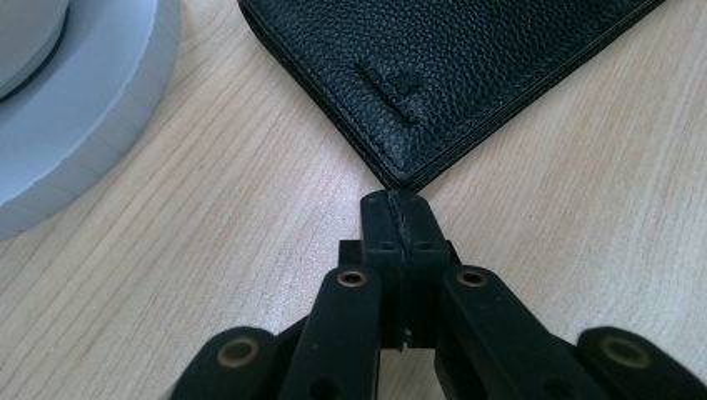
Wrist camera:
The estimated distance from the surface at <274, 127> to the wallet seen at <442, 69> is 6 cm.
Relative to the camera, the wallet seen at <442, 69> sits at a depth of 12 cm.
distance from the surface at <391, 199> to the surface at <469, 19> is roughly 7 cm
